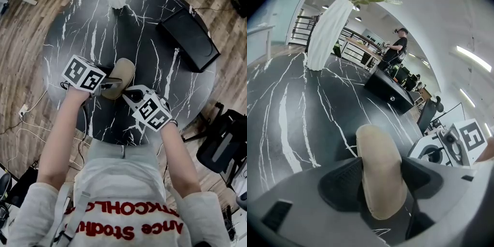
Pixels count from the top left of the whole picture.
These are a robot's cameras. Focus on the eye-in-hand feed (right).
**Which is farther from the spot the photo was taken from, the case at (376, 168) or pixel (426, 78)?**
Pixel (426, 78).

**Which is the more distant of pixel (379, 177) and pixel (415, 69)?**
Pixel (415, 69).

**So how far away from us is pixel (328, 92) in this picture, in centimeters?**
About 16.8 centimetres.

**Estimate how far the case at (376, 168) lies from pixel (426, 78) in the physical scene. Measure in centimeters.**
About 536.6 centimetres.

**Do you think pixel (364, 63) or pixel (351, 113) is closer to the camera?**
Pixel (351, 113).

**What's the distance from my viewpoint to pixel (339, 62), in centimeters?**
About 27.6 centimetres.

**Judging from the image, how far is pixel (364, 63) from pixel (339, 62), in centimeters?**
About 287.7 centimetres.

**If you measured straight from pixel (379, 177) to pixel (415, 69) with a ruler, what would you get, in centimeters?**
About 523.6 centimetres.

